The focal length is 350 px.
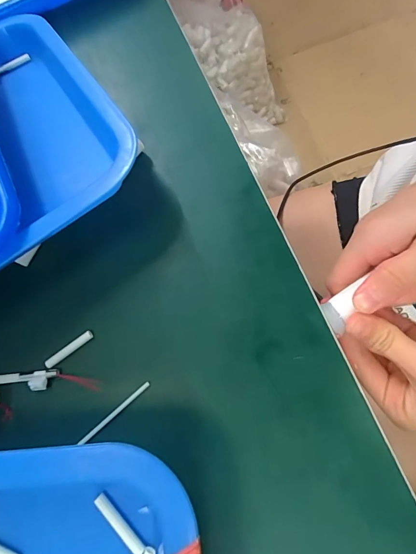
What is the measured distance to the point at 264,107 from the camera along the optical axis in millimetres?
995

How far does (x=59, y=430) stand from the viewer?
21.4 cm

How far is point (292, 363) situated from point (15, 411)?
16.3 cm

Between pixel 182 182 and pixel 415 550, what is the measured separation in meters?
0.24

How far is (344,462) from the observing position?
0.20 metres

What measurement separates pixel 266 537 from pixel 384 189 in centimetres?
34.0

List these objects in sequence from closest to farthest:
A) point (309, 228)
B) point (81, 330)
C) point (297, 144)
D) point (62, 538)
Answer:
point (62, 538) < point (81, 330) < point (309, 228) < point (297, 144)

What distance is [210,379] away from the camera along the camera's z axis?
0.21 metres

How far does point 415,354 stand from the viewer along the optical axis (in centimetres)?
20.1

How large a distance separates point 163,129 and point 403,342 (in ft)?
0.71

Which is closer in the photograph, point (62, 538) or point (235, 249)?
point (62, 538)

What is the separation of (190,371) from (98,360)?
5.6 cm

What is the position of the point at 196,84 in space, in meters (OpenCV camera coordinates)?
(-0.010, -0.158, 0.269)

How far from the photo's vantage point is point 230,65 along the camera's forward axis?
2.719 ft

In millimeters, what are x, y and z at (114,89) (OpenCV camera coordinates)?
(-76, -153, 269)

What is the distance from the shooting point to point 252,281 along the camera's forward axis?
0.22m

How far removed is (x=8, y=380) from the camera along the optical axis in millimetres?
221

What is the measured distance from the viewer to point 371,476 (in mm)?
197

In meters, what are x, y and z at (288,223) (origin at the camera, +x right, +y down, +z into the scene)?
(0.105, -0.072, 0.453)

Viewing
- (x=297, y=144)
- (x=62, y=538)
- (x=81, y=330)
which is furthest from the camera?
(x=297, y=144)

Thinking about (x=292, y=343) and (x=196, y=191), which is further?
(x=196, y=191)

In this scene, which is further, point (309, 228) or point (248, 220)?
point (309, 228)
